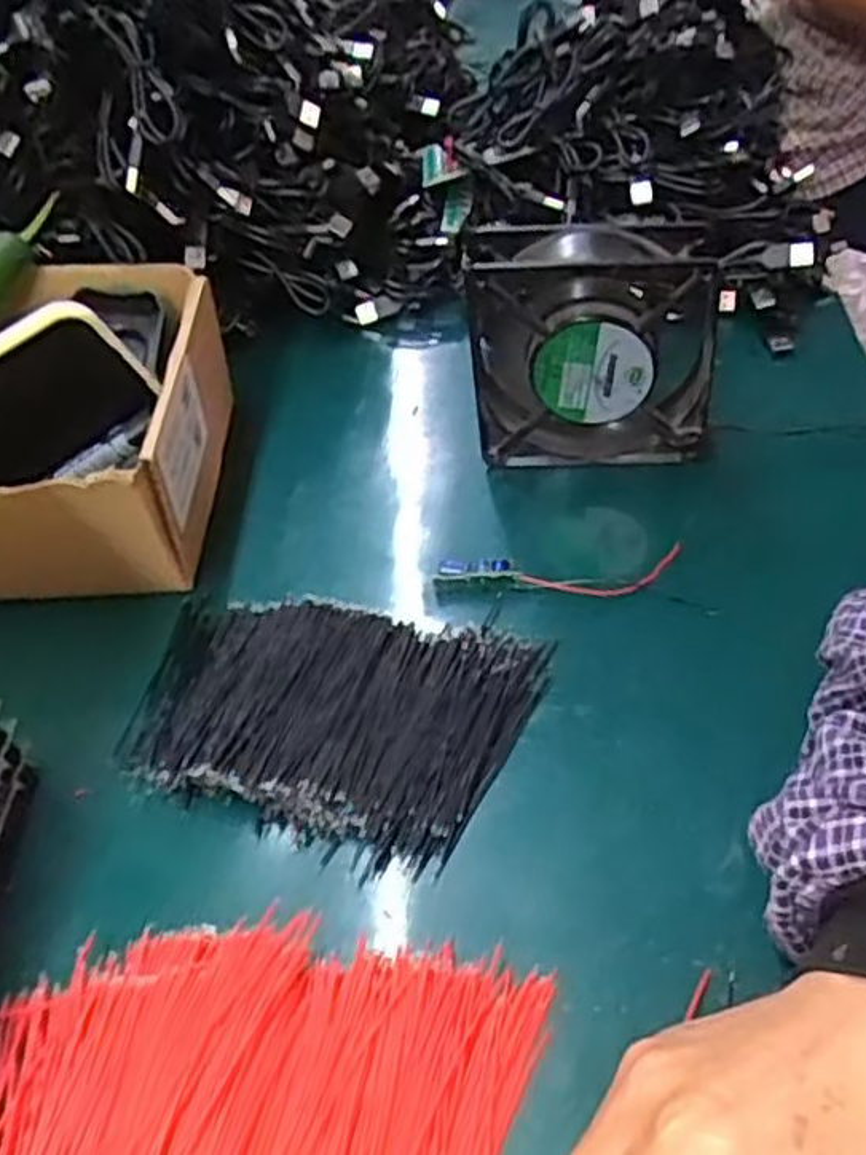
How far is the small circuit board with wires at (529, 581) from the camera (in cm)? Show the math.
Edges: (432, 581), (675, 559)
True span ≈ 11.7 cm
Span in the image = sqrt((675 - 432)^2 + (581 - 559)^2) = 244 px
Focal length ≈ 980 px
Distance from the camera = focal length * true span / span in the image = 980 * 11.7 / 244 = 47.0 cm
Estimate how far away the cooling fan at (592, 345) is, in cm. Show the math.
Edges: (470, 344), (717, 344)
True span ≈ 12.8 cm
Span in the image = 717 - 470 = 247 px
Distance from the camera = focal length * true span / span in the image = 980 * 12.8 / 247 = 50.8 cm
